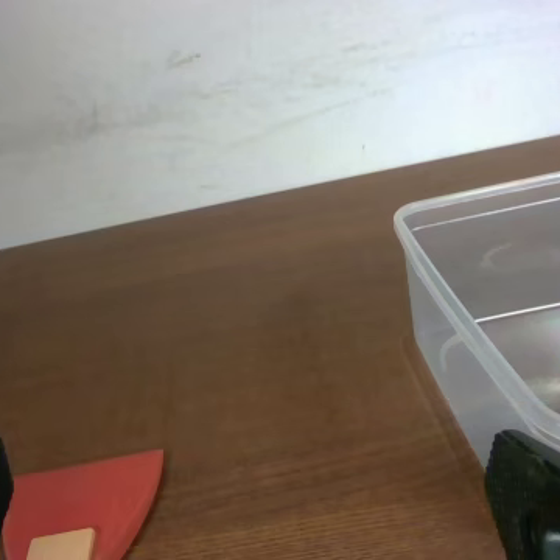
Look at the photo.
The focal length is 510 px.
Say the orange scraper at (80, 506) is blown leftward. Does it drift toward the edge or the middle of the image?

The edge

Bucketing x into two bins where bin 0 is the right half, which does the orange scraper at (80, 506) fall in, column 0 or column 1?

Column 1

